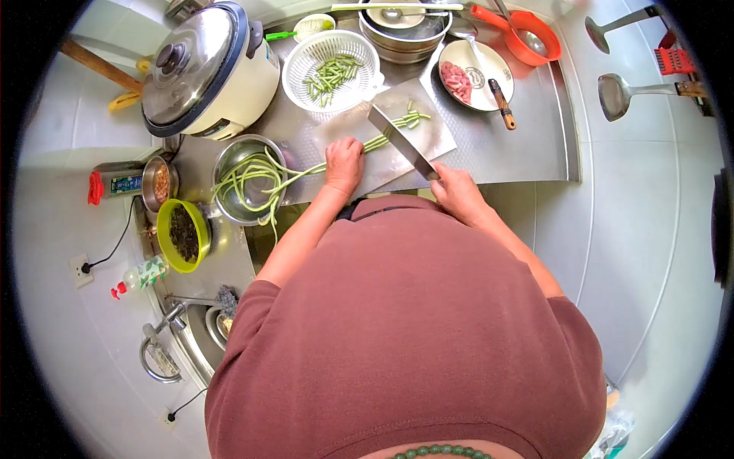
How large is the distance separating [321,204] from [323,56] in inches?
15.17

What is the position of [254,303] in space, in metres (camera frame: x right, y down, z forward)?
(-0.152, 0.097, 0.266)

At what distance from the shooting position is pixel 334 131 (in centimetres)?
50.2

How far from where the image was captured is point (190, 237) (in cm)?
53.1

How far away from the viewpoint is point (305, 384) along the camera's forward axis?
0.143 metres

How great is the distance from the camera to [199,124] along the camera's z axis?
0.341m

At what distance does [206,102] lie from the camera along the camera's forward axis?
0.901ft

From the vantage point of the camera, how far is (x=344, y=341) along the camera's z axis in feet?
0.553

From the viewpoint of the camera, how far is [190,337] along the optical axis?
0.691 meters

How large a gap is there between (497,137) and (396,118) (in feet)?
0.884

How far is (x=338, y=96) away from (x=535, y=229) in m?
0.815

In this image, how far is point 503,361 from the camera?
139 mm

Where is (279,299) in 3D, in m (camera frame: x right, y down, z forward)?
(-0.098, 0.074, 0.223)

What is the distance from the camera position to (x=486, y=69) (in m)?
0.417

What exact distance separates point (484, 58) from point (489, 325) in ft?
1.871

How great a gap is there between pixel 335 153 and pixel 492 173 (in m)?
0.385

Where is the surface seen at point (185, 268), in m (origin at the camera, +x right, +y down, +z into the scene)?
(-0.545, 0.115, 0.518)
